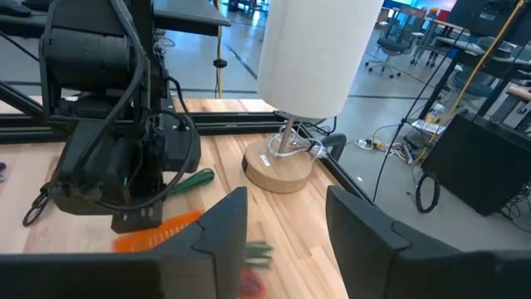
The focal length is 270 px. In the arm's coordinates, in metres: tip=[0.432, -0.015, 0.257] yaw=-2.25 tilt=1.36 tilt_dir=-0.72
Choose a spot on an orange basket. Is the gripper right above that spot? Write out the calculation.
Orange basket: pixel (141, 241)
Spot straight below the gripper: below the image
Offset right in the image ~ -0.117 m
Offset up in the image ~ 0.131 m
Image right, in the arm's axes = (cos(yaw), sin(yaw)) = (cos(-2.25), sin(-2.25)) = (-0.628, -0.778)
Image up, in the arm's axes = (-sin(yaw), cos(yaw)) = (0.778, -0.628)
Move = offset right * image right + offset up * image up = -0.117 * (-0.628, -0.778) + 0.131 * (0.778, -0.628) = (0.175, 0.009) m
Goal = tip + move = (0.432, -0.015) + (0.175, 0.009) = (0.607, -0.006) m
Length of the move = sqrt(0.175**2 + 0.009**2) = 0.175 m
Lined up (within 0.02 m)? 0.175 >= 0.02, so no
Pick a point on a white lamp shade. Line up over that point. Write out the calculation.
White lamp shade: pixel (318, 29)
Spot straight below the gripper: below the image
Offset right in the image ~ 0.055 m
Offset up in the image ~ 0.299 m
Image right, in the arm's axes = (cos(yaw), sin(yaw)) = (cos(-2.25), sin(-2.25)) = (-0.628, -0.778)
Image up, in the arm's axes = (-sin(yaw), cos(yaw)) = (0.778, -0.628)
Move = offset right * image right + offset up * image up = 0.055 * (-0.628, -0.778) + 0.299 * (0.778, -0.628) = (0.198, -0.231) m
Goal = tip + move = (0.432, -0.015) + (0.198, -0.231) = (0.630, -0.246) m
Length of the move = sqrt(0.198**2 + (-0.231)**2) = 0.304 m
Lined up already (within 0.02 m)? 0.304 >= 0.02, so no
